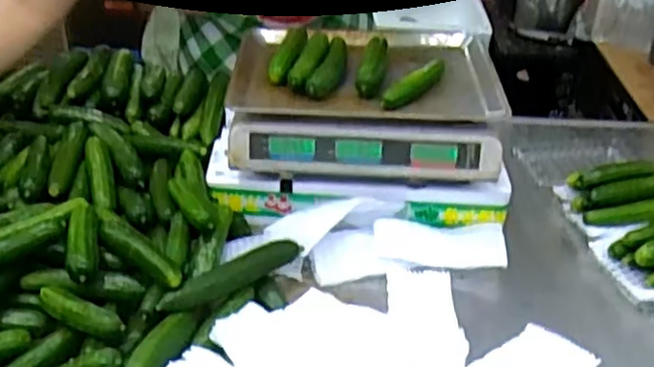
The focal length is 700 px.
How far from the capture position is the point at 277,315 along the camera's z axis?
2.425 ft

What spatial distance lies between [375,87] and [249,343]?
1.126 feet

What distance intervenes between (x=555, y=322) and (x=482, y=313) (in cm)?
8.4

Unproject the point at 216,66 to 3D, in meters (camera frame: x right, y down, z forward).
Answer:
(-0.177, -0.188, 1.116)

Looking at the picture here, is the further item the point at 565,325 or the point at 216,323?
the point at 565,325

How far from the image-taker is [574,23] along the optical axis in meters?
1.786

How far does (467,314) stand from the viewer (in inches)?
31.40

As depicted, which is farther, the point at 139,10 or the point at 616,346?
the point at 139,10

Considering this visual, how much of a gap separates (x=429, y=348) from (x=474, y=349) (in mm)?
51

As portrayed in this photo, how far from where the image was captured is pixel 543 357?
71.5cm

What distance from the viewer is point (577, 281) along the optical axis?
90.0cm

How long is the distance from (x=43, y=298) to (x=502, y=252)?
530mm

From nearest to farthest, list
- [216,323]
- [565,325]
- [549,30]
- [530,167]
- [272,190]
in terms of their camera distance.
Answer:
1. [216,323]
2. [565,325]
3. [272,190]
4. [530,167]
5. [549,30]

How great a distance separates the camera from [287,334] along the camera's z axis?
2.388ft

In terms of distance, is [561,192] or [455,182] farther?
[561,192]

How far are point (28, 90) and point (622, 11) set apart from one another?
1.275 metres

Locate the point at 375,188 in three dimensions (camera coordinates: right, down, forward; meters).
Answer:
(0.061, 0.007, 0.874)

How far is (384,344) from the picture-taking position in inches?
29.18

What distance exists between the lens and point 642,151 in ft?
3.625

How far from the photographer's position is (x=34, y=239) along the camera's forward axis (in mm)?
747

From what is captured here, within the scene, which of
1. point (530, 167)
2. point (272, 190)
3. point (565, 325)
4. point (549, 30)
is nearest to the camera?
point (565, 325)

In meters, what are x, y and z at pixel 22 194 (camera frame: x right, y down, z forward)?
(-0.364, 0.013, 0.831)

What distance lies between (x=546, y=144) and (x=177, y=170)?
59.0 cm
